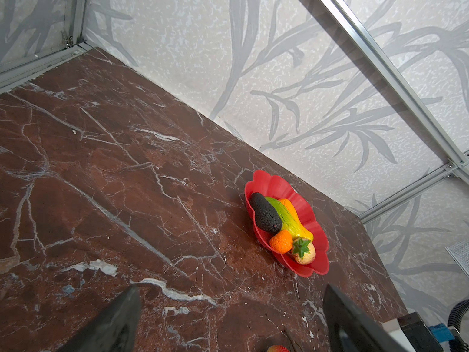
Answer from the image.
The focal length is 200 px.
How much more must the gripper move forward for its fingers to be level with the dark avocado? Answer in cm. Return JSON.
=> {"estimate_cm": 29.2}
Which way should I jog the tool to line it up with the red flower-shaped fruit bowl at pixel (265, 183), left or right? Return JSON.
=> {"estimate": "right"}
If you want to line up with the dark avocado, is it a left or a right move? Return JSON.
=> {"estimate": "right"}
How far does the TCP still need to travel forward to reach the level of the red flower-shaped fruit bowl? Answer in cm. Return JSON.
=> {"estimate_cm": 40.6}
